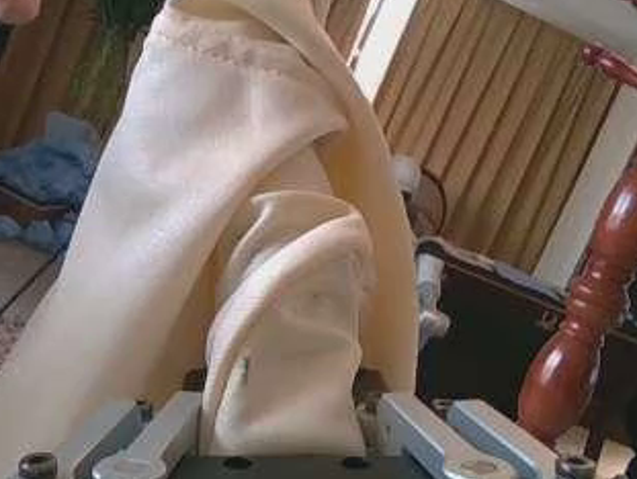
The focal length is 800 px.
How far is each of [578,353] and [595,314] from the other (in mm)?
54

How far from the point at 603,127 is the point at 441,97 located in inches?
43.03

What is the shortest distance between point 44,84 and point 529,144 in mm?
3148

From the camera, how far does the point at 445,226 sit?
5.48 meters

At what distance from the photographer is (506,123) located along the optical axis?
5.43 meters

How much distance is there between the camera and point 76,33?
4440mm

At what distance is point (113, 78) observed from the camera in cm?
447.8

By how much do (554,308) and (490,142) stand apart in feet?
7.02

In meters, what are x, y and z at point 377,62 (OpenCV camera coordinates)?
(0.380, -1.158, 5.239)

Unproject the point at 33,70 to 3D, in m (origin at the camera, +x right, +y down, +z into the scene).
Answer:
(-1.623, -0.966, 4.406)

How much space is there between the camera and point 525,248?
558.7cm

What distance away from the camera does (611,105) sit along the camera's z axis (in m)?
5.45

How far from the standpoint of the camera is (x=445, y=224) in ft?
17.99

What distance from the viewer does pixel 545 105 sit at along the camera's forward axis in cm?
543.9

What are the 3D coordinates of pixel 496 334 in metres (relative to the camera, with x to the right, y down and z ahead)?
(0.755, 0.404, 3.551)

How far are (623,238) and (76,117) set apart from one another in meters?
3.54

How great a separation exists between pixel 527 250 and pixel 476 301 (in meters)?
2.23

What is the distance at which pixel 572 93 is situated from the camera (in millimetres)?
5442
